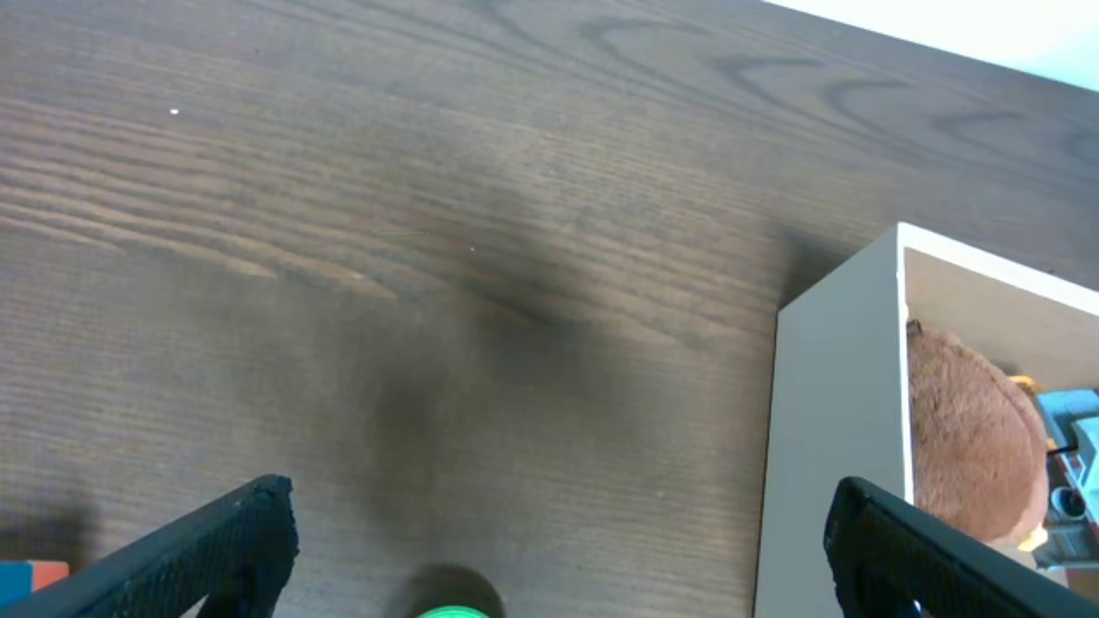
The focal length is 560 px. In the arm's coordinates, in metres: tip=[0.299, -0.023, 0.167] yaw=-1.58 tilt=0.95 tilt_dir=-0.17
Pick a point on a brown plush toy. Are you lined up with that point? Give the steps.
Brown plush toy: at (979, 431)
Spot straight below the gripper: (463, 563)
Offset right in the image ≈ 0.217 m
Offset up in the image ≈ 0.053 m
Image right, in the arm's axes = (cos(yaw), sin(yaw)) = (cos(-1.58), sin(-1.58)) = (-0.009, -1.000)
Image up, in the arm's axes = (-sin(yaw), cos(yaw)) = (1.000, -0.009)
Move = offset right · image right + offset up · image up = 0.217 · (-0.009, -1.000) + 0.053 · (1.000, -0.009) = (0.051, -0.217) m
Goal = tip + move = (0.299, -0.023) + (0.051, -0.217) = (0.350, -0.240) m
Distance to move = √(0.051² + (-0.217)²) = 0.223 m
Lined up (within 0.02 m)? 0.223 ≥ 0.02, so no
